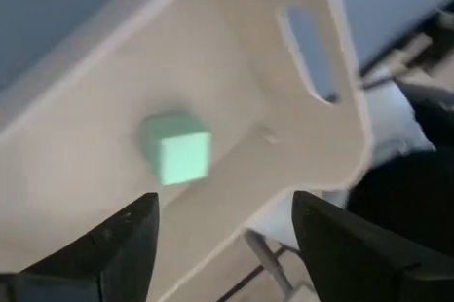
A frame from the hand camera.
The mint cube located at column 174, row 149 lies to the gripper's left.
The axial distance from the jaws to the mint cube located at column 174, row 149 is 7.4 cm.
